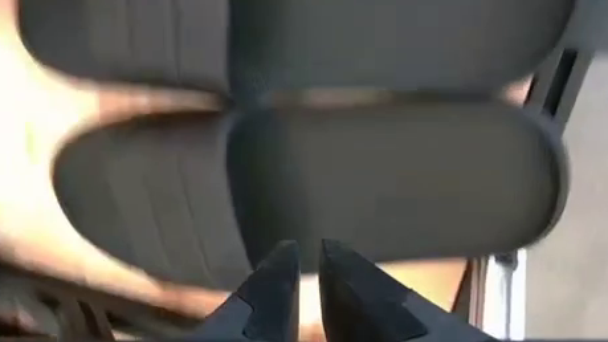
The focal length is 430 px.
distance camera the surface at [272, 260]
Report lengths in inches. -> 3.5 in, roughly.
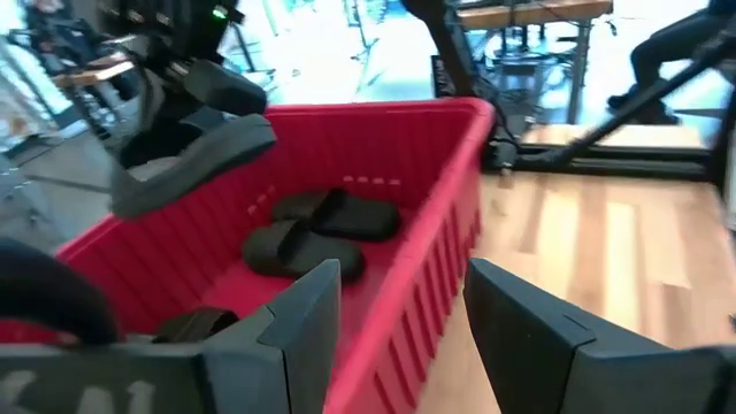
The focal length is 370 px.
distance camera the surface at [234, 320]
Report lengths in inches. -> 20.0 in, roughly.
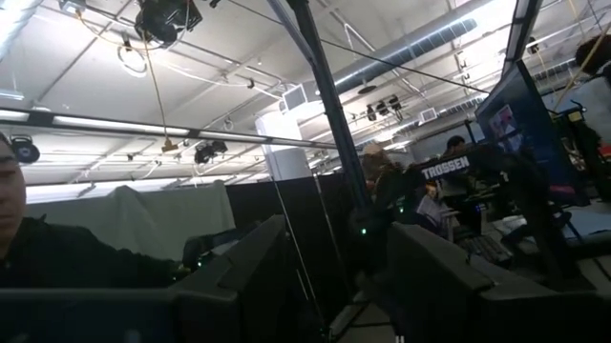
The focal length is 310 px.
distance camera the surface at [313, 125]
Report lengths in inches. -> 187.0 in, roughly.
